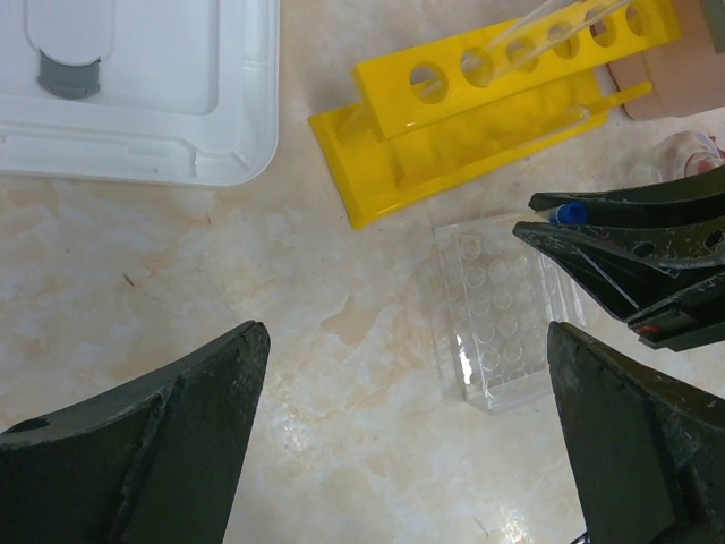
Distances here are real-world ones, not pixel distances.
Pixel (x=398, y=381) lies at a distance from pixel (x=97, y=504) of about 27.8 cm.
Pixel (x=214, y=331) lies at a distance from pixel (x=655, y=269) of about 24.5 cm.
Pixel (x=214, y=331) is at a depth of 30.4 cm.
The camera is separated from pixel (x=385, y=280) by 33.7 cm.
For pixel (x=573, y=414) versus pixel (x=398, y=381), closer to the camera is pixel (x=573, y=414).
Comparing how far pixel (x=97, y=504) and pixel (x=317, y=404) are from the camera, the farther is pixel (x=317, y=404).
The vector from pixel (x=573, y=414) to pixel (x=385, y=280) has a length of 22.1 cm.
